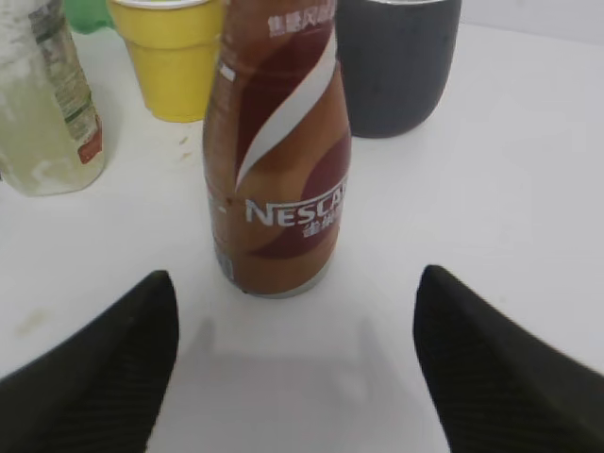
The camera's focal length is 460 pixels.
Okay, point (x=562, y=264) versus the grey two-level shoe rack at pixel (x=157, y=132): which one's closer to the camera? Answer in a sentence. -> I don't see any grey two-level shoe rack in this image.
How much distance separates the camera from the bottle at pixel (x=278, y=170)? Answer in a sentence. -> It's roughly 14.8 cm from the lens.
